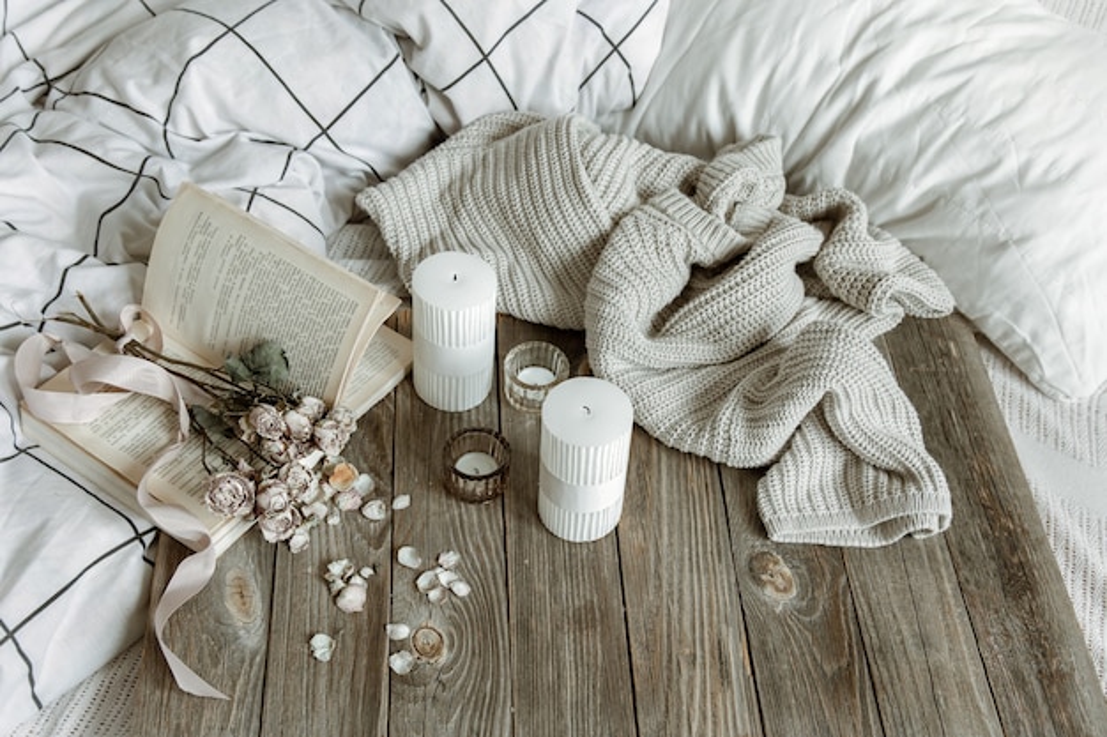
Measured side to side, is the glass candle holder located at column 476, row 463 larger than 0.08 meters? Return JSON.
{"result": false}
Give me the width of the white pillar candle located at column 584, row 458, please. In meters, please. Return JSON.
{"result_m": 0.06}
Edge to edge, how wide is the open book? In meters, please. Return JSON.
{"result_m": 0.26}
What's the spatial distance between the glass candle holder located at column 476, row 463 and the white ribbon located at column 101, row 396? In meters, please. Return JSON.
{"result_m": 0.29}
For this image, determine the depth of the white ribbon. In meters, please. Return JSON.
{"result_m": 1.25}
